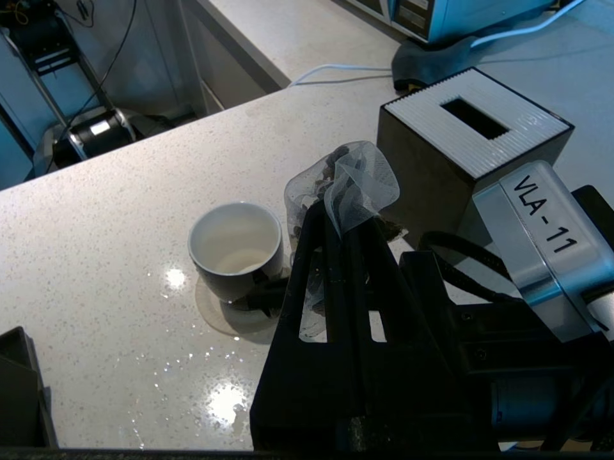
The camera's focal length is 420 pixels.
1. Compared with the spot at pixel x=201, y=341, is the spot at pixel x=466, y=60 closer to the camera? True or false?
false
2. Point to the cup.
x=236, y=245
3. Depth to the spot at pixel x=5, y=139, please. Use a full sentence.
Along the camera's viewing axis, the spot at pixel x=5, y=139 is 152.7 centimeters out.
